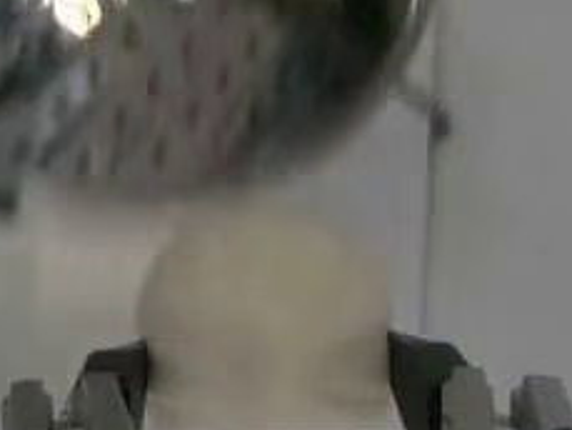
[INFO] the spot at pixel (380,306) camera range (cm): 24
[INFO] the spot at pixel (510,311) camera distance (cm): 54
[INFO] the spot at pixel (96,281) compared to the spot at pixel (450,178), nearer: spot at pixel (96,281)
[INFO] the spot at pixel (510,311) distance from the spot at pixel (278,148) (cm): 28
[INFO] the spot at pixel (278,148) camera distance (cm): 33
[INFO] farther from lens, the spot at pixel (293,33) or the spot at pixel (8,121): spot at pixel (293,33)
